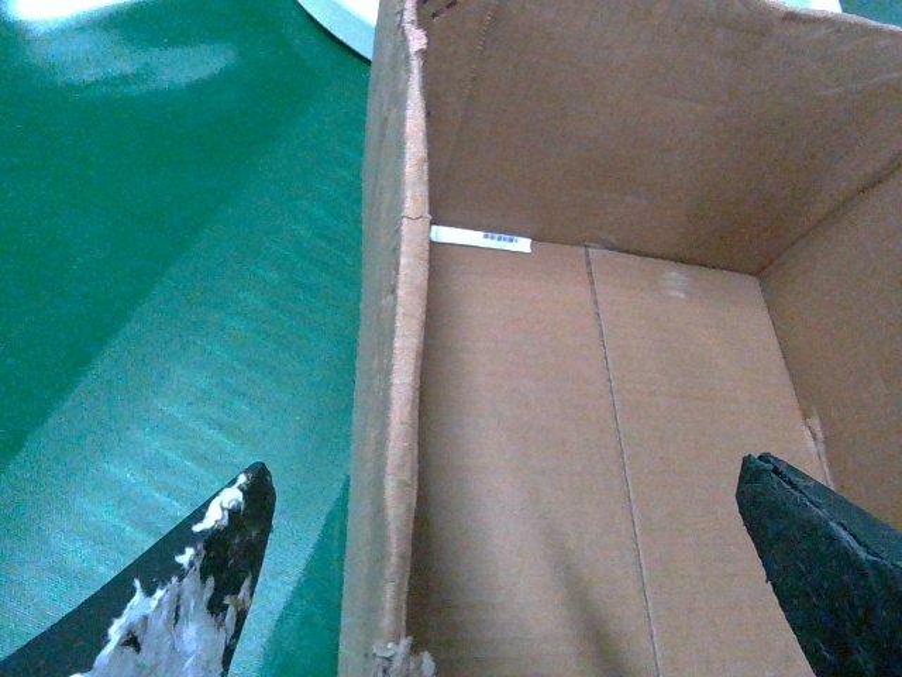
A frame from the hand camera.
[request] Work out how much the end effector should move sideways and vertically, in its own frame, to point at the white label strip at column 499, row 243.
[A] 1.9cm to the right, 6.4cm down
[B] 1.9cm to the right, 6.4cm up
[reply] A
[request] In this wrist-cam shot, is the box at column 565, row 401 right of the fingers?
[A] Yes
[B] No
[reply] A
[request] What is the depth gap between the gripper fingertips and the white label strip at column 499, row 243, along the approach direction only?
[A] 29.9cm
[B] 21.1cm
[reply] A
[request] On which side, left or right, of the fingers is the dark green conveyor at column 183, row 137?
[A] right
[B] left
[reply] B
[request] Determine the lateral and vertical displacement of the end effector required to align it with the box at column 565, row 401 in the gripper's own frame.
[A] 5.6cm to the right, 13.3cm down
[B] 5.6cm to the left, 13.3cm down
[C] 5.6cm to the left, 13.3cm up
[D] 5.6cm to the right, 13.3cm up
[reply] A
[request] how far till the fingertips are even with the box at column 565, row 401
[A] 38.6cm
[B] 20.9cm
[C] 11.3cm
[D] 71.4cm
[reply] B
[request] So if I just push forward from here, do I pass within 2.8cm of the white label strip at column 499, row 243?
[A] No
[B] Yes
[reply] A
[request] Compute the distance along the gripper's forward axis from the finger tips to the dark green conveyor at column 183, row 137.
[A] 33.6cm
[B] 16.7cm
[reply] A
